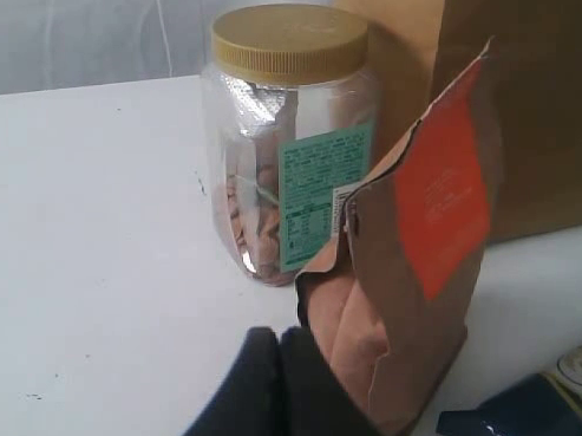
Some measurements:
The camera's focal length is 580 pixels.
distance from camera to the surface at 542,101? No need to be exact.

14 in

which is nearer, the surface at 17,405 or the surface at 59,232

The surface at 17,405

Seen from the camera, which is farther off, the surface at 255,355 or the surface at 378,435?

The surface at 255,355

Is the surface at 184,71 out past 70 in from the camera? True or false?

False

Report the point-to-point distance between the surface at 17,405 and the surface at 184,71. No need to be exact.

22 in

